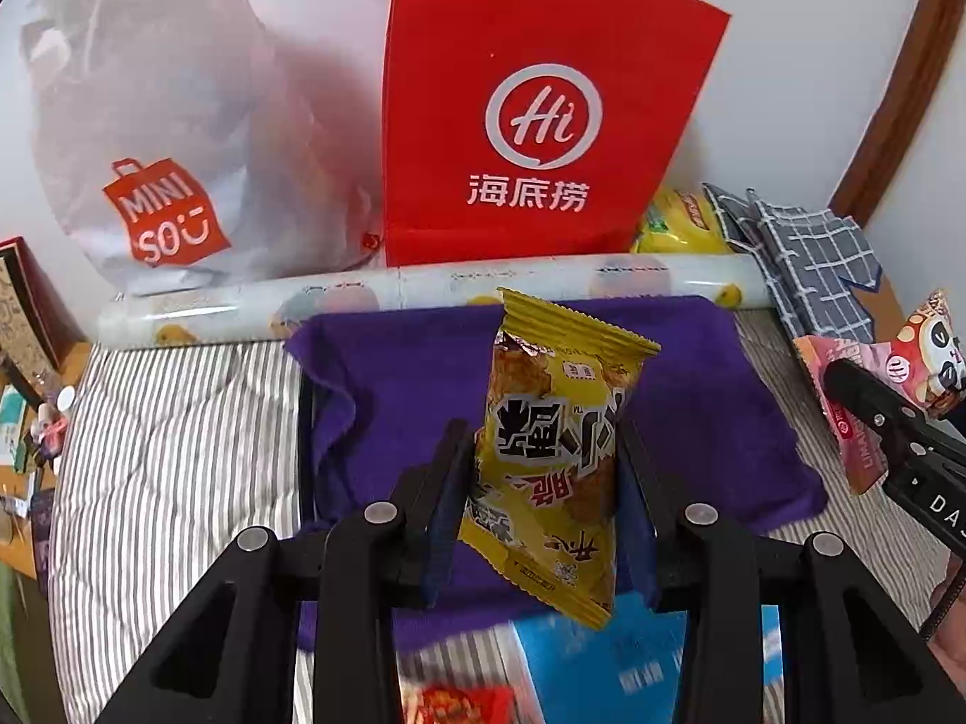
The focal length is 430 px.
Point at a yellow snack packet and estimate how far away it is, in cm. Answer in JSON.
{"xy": [557, 448], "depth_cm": 9.5}
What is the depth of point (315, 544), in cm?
6.7
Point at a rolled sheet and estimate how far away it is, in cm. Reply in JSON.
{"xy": [426, 293], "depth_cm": 29.9}
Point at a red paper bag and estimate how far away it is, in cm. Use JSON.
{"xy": [532, 110], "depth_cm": 27.6}
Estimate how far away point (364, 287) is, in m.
0.285
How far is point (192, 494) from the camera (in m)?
0.196
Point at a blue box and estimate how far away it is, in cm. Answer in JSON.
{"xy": [603, 680], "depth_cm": 14.0}
